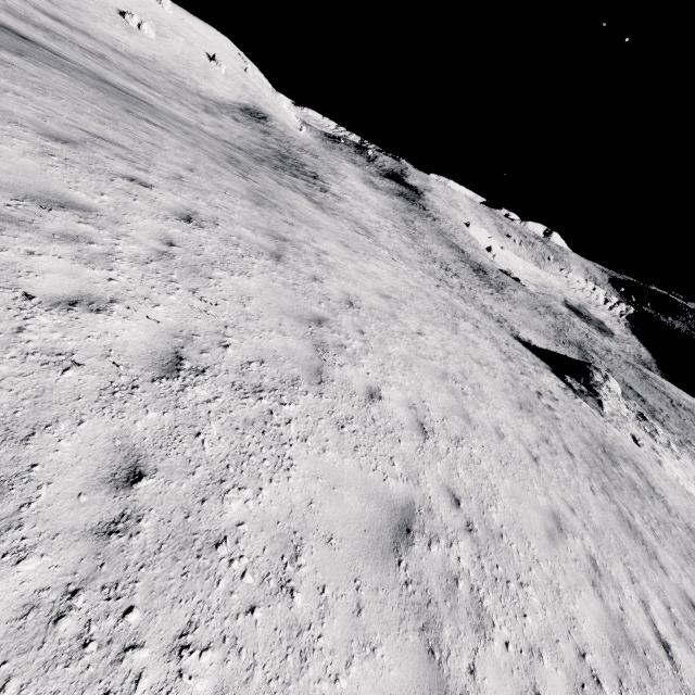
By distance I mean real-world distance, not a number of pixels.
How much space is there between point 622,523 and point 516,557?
19.7ft

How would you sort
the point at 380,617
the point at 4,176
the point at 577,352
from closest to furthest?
the point at 380,617
the point at 4,176
the point at 577,352

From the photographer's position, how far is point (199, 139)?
1573cm

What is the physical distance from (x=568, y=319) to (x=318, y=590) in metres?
79.6

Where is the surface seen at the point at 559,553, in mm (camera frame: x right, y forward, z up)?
(3456, 5656, -3350)

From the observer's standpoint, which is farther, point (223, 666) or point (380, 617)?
point (380, 617)

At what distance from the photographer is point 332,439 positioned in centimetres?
441

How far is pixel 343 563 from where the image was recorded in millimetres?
3164

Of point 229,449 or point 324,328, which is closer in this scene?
point 229,449

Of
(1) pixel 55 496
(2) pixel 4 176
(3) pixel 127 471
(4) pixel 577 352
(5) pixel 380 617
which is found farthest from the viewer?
(4) pixel 577 352

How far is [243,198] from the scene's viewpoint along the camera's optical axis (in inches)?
429

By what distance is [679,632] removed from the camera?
601 centimetres

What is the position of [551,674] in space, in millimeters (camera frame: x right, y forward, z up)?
(2122, 3621, -3412)

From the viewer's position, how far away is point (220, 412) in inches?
144

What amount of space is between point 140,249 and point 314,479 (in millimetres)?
4014

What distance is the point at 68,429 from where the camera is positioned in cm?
262

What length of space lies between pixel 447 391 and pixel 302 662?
678 cm

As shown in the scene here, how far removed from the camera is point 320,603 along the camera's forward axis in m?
2.77

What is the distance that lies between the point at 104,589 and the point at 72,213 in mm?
4576

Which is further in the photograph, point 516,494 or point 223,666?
point 516,494

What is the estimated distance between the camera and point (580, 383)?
27.2 m

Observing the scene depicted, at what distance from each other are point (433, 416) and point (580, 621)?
137 inches

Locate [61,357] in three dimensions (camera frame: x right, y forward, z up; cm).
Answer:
(-249, 302, -9)
